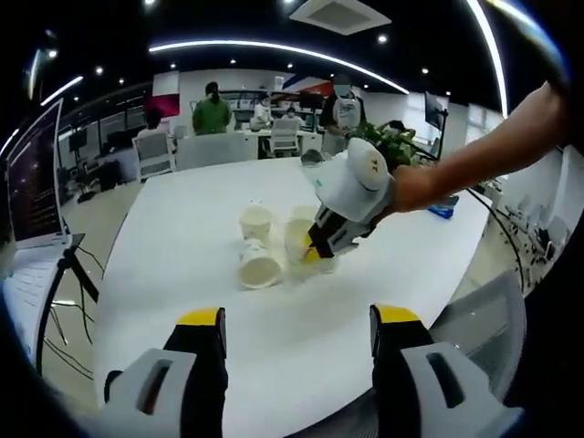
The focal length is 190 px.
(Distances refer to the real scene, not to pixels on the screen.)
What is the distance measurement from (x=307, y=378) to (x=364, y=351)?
0.324ft

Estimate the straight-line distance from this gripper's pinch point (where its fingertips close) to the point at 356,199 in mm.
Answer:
104

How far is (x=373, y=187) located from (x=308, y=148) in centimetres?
301.2

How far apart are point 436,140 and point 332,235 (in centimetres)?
222.5

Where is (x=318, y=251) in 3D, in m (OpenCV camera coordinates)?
(0.032, 0.047, 0.282)

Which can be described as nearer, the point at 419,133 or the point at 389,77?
the point at 389,77

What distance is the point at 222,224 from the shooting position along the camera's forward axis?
531mm

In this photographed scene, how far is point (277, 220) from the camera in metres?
0.568

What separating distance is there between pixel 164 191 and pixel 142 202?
126mm

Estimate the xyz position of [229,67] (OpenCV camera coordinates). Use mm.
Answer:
(-1563, -3511, 3230)

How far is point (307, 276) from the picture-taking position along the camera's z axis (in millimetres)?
385

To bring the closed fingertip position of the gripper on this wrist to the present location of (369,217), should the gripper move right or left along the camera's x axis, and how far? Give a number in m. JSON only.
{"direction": "right", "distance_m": 0.083}

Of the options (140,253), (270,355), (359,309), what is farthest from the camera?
(140,253)

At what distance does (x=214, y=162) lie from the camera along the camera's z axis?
1.046 metres

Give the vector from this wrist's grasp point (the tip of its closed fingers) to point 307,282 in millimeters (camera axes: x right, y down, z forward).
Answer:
(22, 74, 244)

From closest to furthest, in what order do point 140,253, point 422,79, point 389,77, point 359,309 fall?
point 359,309 → point 140,253 → point 422,79 → point 389,77

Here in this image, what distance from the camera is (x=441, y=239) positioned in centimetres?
52.1

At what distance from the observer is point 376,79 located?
4.015 m

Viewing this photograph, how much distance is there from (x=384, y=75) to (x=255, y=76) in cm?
320.5

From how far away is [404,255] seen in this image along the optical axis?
0.453 metres

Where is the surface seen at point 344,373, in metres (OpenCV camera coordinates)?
(0.069, 0.224, 0.209)

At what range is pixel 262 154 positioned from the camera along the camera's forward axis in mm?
2877

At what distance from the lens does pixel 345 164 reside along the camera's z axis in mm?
175

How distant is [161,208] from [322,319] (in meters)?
0.653

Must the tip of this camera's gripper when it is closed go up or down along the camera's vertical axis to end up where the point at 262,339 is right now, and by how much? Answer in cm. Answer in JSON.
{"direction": "down", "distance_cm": 13.7}

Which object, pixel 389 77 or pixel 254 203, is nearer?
pixel 254 203

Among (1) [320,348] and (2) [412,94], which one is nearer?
(1) [320,348]
